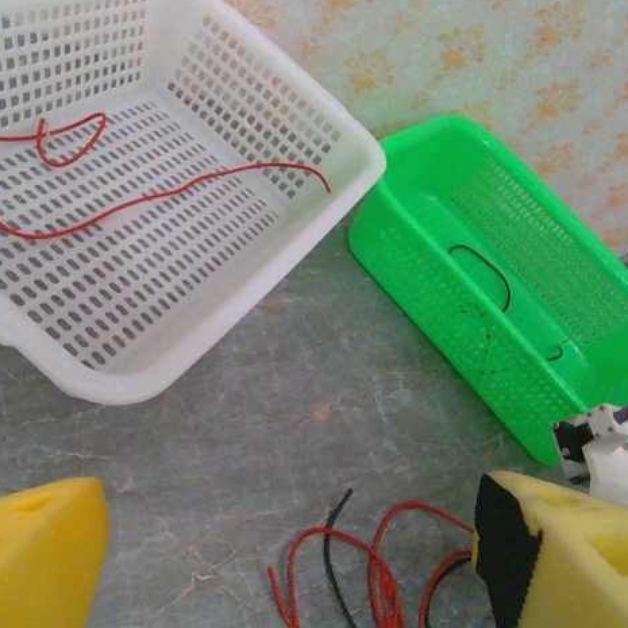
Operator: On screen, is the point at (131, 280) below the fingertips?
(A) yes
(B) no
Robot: (B)
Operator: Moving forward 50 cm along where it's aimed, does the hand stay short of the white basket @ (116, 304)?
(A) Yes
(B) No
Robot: (B)
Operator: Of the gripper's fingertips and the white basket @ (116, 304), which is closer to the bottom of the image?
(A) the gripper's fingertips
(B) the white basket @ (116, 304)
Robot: (A)
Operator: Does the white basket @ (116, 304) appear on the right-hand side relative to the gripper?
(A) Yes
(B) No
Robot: (B)
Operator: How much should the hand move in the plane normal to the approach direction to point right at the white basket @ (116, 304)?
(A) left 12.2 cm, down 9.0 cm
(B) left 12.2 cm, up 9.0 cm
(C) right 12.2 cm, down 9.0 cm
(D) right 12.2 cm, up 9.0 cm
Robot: (A)
